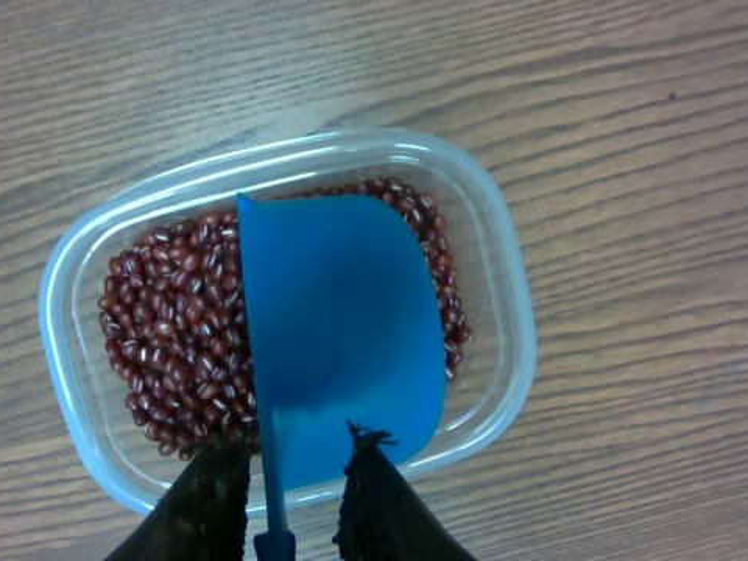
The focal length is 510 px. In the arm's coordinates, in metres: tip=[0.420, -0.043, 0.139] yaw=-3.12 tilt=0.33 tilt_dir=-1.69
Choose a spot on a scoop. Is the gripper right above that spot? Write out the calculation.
Scoop: pixel (340, 287)
Spot straight below the gripper: (298, 425)
Error right in the image ≈ 0.010 m
Error up in the image ≈ 0.031 m
Image right, in the arm's axes = (cos(yaw), sin(yaw)) = (cos(-3.12), sin(-3.12)) = (-1.000, -0.022)
Image up, in the arm's axes = (-sin(yaw), cos(yaw)) = (0.022, -1.000)
Move = error right · image right + error up · image up = 0.010 · (-1.000, -0.022) + 0.031 · (0.022, -1.000) = (-0.009, -0.031) m
New position = tip + move = (0.420, -0.043) + (-0.009, -0.031) = (0.411, -0.074) m
Length of the move = √((-0.009)² + (-0.031)²) = 0.032 m
Lined up (within 0.02 m)? 0.032 ≥ 0.02, so no
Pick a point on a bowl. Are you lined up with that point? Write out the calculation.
Bowl: pixel (332, 158)
Spot straight below the gripper: (298, 425)
Error right in the image ≈ 0.012 m
Error up in the image ≈ 0.068 m
Image right, in the arm's axes = (cos(yaw), sin(yaw)) = (cos(-3.12), sin(-3.12)) = (-1.000, -0.022)
Image up, in the arm's axes = (-sin(yaw), cos(yaw)) = (0.022, -1.000)
Move = error right · image right + error up · image up = 0.012 · (-1.000, -0.022) + 0.068 · (0.022, -1.000) = (-0.011, -0.068) m
New position = tip + move = (0.420, -0.043) + (-0.011, -0.068) = (0.409, -0.111) m
Length of the move = √((-0.011)² + (-0.068)²) = 0.069 m
Lined up (within 0.02 m)? 0.069 ≥ 0.02, so no
